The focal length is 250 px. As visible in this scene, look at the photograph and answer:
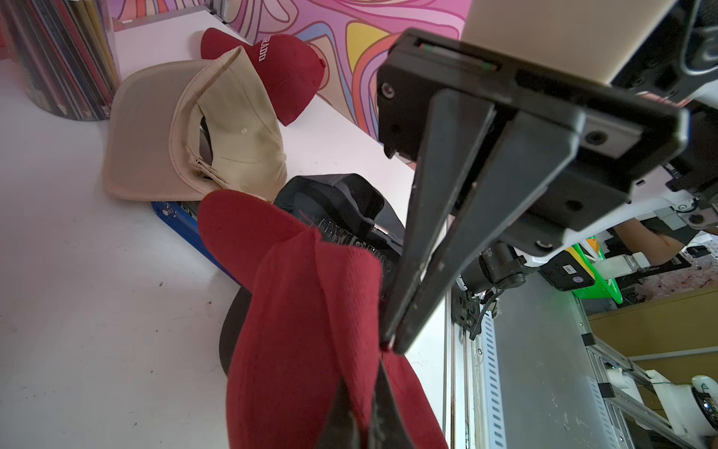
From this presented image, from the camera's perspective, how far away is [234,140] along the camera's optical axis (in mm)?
380

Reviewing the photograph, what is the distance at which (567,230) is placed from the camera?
114 millimetres

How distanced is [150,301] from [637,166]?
37.2cm

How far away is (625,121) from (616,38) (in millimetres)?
25

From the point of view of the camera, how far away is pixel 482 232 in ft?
0.26

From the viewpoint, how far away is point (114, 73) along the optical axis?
0.30 m

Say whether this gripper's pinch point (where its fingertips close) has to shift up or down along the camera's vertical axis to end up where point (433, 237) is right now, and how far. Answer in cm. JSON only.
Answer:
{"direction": "up", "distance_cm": 4.5}

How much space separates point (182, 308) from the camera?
0.890 feet

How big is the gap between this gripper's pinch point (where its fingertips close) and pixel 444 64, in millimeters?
110

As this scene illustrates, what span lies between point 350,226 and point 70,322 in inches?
11.89

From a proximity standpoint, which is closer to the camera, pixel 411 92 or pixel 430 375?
pixel 411 92

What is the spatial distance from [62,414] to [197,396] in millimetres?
91

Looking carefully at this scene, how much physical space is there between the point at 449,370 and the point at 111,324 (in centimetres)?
44.0

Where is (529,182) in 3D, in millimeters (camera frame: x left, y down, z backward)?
(-53, -11, -79)

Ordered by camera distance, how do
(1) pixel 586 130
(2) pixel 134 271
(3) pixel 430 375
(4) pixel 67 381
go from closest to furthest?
(1) pixel 586 130 → (4) pixel 67 381 → (2) pixel 134 271 → (3) pixel 430 375

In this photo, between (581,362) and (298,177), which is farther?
(581,362)

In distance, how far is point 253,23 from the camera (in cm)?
61.6

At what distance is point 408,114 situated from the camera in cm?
11.0

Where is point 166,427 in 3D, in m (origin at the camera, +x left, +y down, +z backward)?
(0.173, 0.173, -0.224)

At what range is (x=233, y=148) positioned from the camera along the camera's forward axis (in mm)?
378

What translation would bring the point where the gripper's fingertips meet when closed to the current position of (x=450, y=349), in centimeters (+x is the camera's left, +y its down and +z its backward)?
(-15.4, 15.7, -33.6)

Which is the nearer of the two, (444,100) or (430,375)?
(444,100)

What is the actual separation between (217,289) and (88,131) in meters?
0.24

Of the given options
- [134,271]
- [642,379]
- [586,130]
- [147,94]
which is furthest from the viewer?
[642,379]

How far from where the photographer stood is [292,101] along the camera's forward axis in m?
0.47

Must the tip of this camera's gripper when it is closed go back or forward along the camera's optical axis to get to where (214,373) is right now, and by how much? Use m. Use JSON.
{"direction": "forward", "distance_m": 0.163}

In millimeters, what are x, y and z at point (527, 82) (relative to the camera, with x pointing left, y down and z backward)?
(-61, -47, -92)
